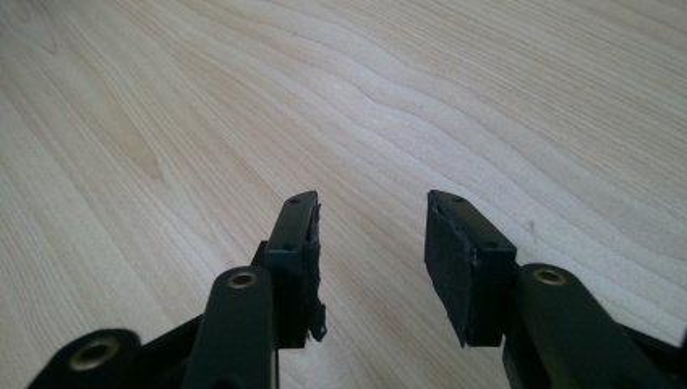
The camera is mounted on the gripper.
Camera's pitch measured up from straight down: 22 degrees
